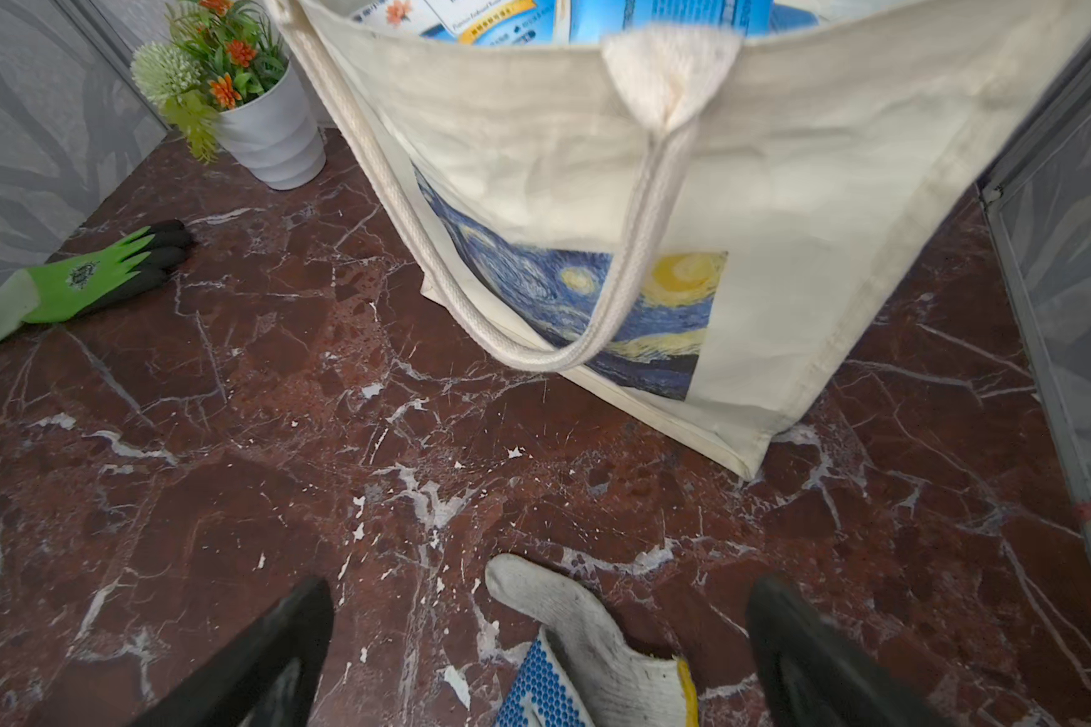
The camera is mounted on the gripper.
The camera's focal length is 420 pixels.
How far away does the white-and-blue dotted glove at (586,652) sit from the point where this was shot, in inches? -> 11.4
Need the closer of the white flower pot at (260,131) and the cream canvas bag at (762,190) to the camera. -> cream canvas bag
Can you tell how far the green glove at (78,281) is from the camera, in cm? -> 51.7
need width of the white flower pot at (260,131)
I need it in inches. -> 4.3
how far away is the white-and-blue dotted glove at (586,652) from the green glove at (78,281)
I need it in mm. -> 694
